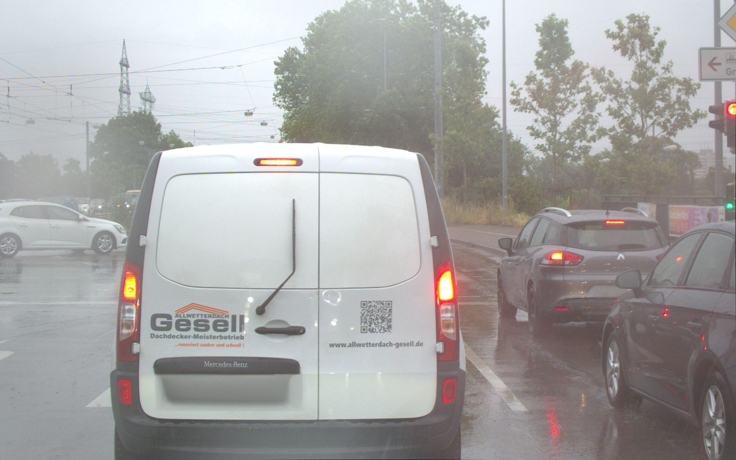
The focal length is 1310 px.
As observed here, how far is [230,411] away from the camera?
241 inches

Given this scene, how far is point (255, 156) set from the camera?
6.24m

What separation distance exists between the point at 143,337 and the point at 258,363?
1.84 feet

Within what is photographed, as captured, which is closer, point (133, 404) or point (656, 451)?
point (133, 404)

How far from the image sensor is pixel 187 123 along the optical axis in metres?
6.23

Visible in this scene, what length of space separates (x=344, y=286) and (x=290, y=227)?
374mm

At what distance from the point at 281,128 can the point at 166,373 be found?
1.27 metres

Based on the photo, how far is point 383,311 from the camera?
20.3 ft

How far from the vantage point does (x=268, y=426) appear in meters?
6.12

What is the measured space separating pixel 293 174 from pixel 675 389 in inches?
87.4

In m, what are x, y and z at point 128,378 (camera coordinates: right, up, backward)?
(-1.11, -0.72, -6.18)

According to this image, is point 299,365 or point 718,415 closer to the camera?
point 299,365

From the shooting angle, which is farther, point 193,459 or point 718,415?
point 718,415

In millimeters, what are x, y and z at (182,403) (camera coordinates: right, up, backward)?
(-846, -817, -6066)

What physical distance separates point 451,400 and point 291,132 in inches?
56.6

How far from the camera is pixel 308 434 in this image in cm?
612

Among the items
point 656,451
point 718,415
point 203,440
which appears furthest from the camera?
point 656,451

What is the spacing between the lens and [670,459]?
7.73m

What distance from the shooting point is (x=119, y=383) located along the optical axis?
6.18m

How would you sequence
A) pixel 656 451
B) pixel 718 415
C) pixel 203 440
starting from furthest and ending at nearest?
pixel 656 451 > pixel 718 415 > pixel 203 440

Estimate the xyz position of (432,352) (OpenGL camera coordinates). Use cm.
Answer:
(32, -60, -621)

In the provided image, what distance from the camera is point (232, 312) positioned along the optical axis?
20.3 feet

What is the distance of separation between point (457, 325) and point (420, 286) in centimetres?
28
